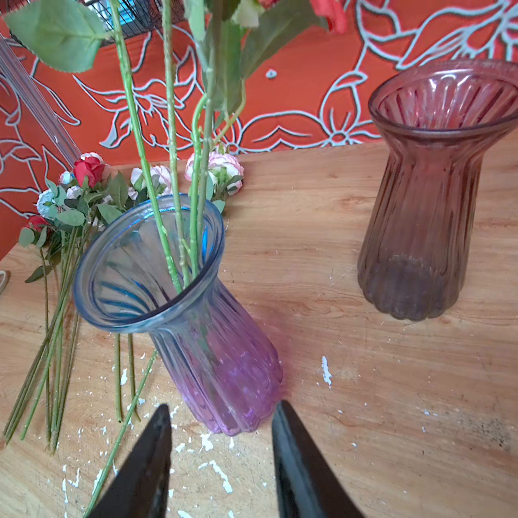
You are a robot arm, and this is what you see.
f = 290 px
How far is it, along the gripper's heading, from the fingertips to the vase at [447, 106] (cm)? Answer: Depth-wise, along the approach, the vase at [447, 106] lies in front of the fingers by 19.6 centimeters.
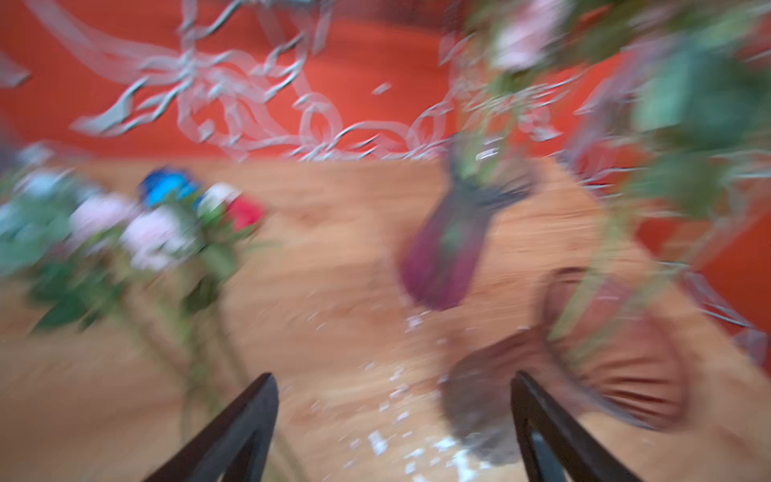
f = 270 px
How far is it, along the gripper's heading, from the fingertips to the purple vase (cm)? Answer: Depth-wise, along the approach, the purple vase lies in front of the fingers by 22.8 centimeters.
